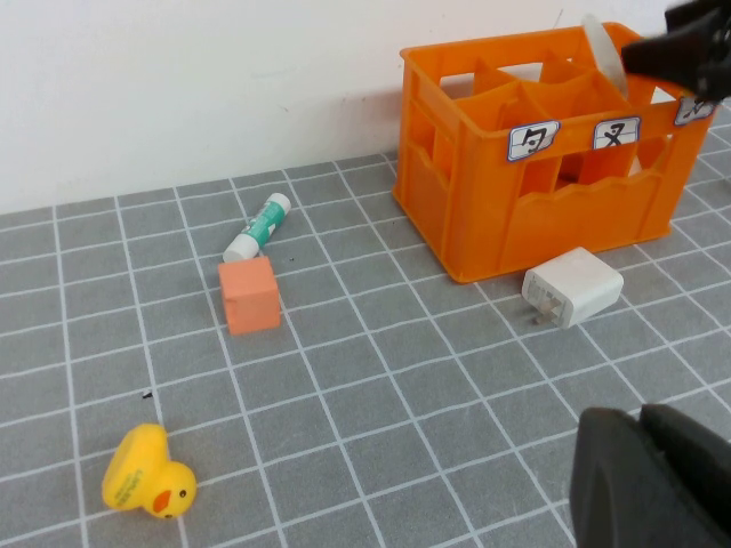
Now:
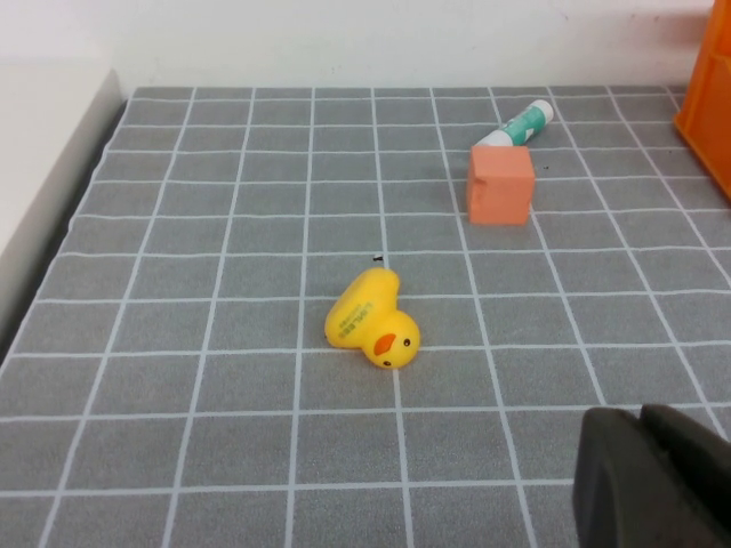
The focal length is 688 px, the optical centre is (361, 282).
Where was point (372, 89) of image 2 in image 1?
[116, 198]
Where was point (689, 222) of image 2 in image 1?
[414, 293]
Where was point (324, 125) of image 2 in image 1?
[72, 249]
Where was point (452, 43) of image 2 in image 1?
[186, 146]
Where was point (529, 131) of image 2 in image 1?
[271, 227]
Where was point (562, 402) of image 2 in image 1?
[329, 504]
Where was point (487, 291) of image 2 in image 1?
[254, 406]
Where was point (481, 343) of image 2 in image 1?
[254, 462]
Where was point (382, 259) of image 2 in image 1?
[151, 395]
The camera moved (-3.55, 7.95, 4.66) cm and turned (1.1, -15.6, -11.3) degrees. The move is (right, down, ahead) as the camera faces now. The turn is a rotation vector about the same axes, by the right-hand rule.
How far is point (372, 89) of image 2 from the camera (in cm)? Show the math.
In image 1: (116, 198)
Lens distortion: small
With the camera's turn undone = (116, 198) rotated by (-1.1, 15.6, 11.3) degrees = (330, 189)
Disparity in y = 189 − 89 = 100 px
Pixels from centre = 189 − 282 = -93 px
Depth = (focal length × move down − pixels from centre × move ahead) / disparity = (688 × 7.95 − (-93) × 4.66) / 100 = (5469.6 − (-433.38)) / 100 = 5902.98 / 100 = 59.0 cm
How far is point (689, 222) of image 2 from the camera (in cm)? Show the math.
In image 1: (414, 293)
Lens distortion: small
With the camera's turn undone = (414, 293) rotated by (-1.1, 15.6, 11.3) degrees = (605, 337)
Disparity in y = 337 − 222 = 115 px
Pixels from centre = 337 − 282 = 55 px
Depth = (focal length × move down − pixels from centre × move ahead) / disparity = (688 × 7.95 − 55 × 4.66) / 115 = (5469.6 − 256.3) / 115 = 5213.3 / 115 = 45.3 cm
